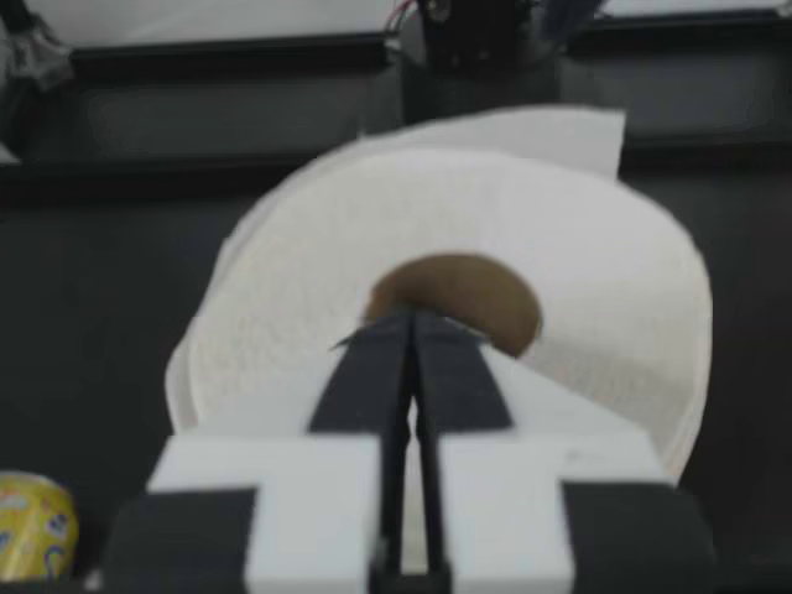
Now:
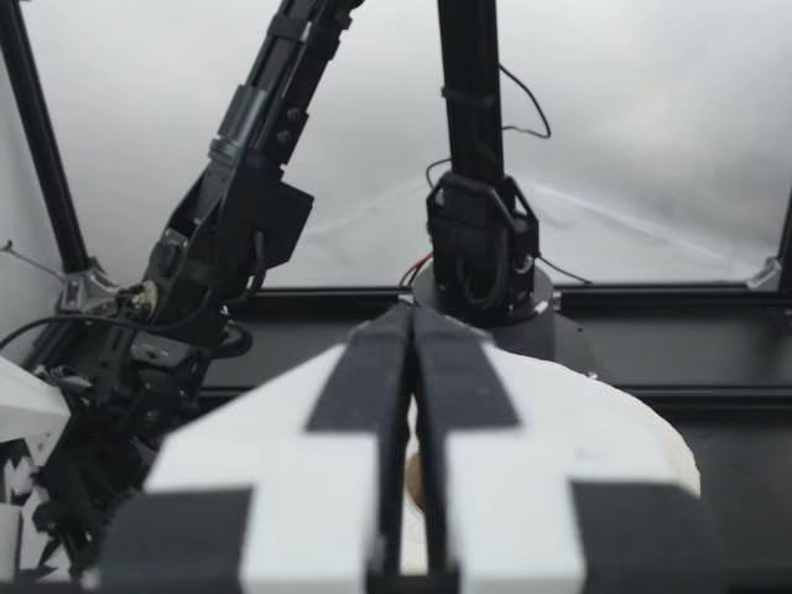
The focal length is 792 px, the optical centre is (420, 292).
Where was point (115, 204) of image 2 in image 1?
out of view
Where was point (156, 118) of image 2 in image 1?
out of view
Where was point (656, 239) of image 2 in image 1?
out of view
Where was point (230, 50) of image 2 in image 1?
out of view
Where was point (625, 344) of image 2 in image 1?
[637, 86]
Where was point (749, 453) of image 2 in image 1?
[766, 204]
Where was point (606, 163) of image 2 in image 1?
out of view
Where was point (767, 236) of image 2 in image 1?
out of view
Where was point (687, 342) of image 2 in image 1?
[705, 80]
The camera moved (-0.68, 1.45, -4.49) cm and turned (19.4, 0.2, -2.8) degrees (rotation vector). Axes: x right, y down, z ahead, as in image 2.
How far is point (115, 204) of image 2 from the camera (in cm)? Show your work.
Match in image 1: out of view, so can't triangulate
Estimated depth: about 70.5 cm
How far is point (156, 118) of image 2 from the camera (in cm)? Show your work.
Match in image 1: out of view, so can't triangulate
Estimated depth: about 66.6 cm
